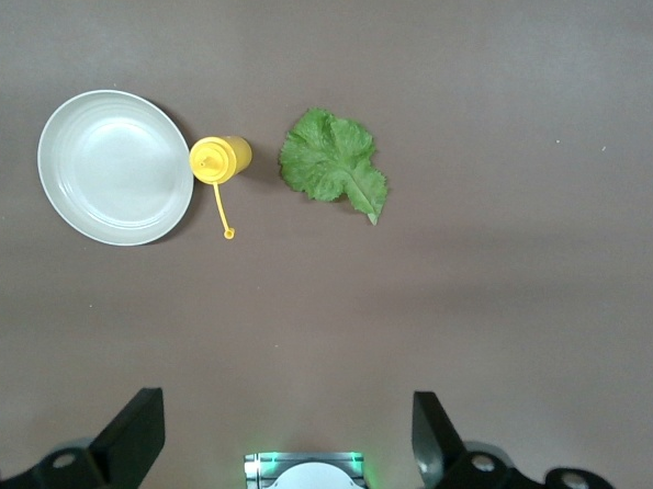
Q: Estimate the camera's range to the point at column 311, row 394. Use millimetres. Roughly is fine.
A: 661
Q: Find the distance between the point at column 3, row 175 and the point at column 311, row 394. Use millimetres. Roughly is fine.
A: 533
Q: What depth does the camera see the point at column 368, row 190 at? Use millimetres. Roughly is fine.
A: 566
Q: What's the depth of the point at column 1, row 347 in this frame? Use millimetres. Roughly is fine.
A: 624
